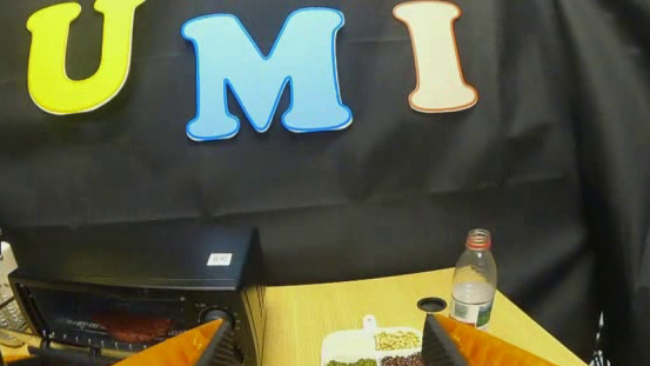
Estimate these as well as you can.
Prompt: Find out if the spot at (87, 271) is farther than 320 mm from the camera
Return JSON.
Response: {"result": true}

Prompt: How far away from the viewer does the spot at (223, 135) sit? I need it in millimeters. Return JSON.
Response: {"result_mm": 700}

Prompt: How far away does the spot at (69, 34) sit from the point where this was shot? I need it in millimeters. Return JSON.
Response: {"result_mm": 633}

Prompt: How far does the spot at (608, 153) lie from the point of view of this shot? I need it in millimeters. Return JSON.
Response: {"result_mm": 659}

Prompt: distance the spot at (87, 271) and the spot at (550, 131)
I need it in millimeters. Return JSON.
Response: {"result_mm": 943}

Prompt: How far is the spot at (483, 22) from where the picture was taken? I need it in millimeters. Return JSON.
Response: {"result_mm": 732}

